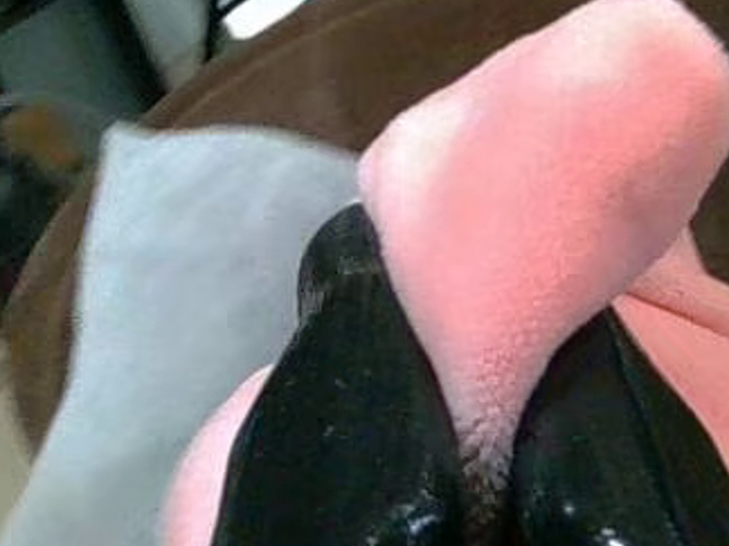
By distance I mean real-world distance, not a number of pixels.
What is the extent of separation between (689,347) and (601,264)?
0.048 m

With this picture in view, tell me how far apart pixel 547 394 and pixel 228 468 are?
2.3 cm

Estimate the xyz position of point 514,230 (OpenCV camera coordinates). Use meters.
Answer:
(0.011, -0.003, 0.066)

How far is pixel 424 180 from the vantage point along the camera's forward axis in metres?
0.072

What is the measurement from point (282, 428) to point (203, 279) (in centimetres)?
52.3

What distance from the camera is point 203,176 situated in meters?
0.606

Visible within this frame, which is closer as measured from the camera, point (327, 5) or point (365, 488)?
point (365, 488)

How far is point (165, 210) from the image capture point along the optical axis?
1.984ft

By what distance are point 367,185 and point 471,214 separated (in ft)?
0.042

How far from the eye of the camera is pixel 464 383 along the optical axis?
0.065m

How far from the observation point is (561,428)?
6.3 cm

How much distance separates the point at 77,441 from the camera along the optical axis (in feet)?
1.906

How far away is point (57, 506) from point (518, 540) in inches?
22.05

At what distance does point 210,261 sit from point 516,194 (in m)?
0.526

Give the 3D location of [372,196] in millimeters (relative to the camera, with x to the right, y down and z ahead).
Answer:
(1, -6, 76)

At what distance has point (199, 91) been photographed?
76.3 centimetres

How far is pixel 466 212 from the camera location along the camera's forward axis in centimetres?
6.8

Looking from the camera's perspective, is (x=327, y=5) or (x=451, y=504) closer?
(x=451, y=504)

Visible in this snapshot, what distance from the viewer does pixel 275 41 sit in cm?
75.3

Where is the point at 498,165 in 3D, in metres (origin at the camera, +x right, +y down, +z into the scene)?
(0.010, -0.008, 0.067)
